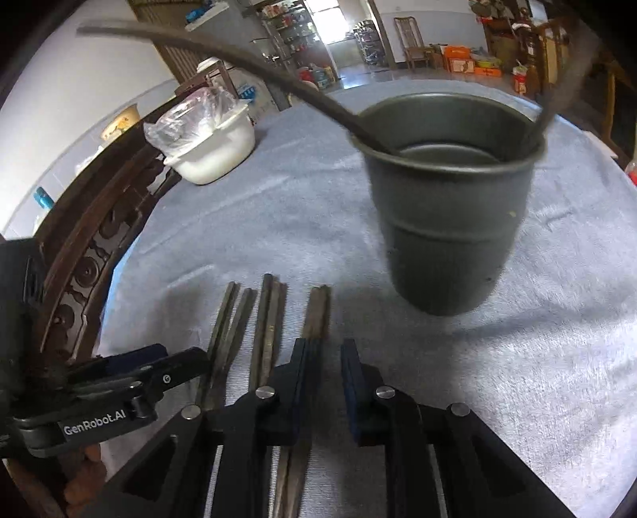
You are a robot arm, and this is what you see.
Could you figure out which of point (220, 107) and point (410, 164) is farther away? Point (220, 107).
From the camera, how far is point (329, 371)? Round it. Around 5 inches.
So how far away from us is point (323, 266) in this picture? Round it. Around 7 inches.
